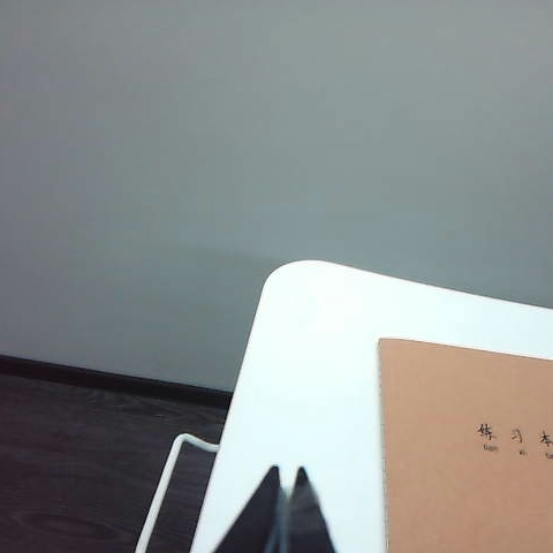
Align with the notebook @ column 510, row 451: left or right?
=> Right
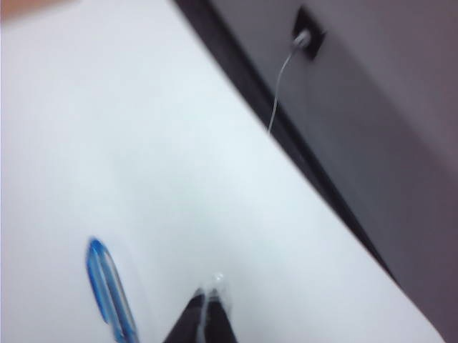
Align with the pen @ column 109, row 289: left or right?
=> Left
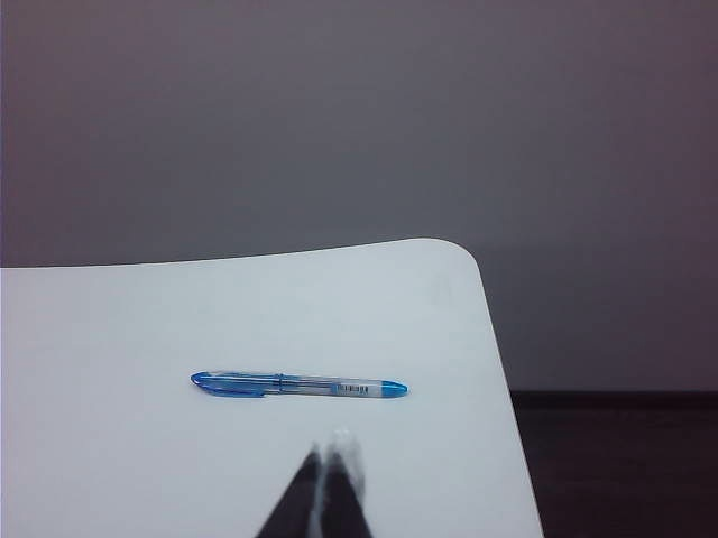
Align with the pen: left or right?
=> Left
